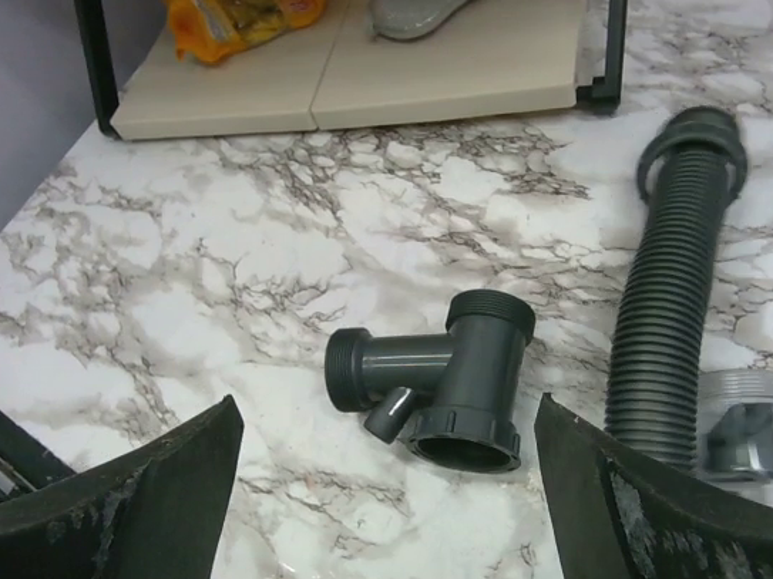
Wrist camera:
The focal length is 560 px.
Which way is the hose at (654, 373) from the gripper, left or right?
right
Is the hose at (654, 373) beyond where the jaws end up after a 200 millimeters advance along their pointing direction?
nope
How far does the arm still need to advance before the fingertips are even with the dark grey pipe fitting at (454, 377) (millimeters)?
120
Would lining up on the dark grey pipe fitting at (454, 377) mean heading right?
yep
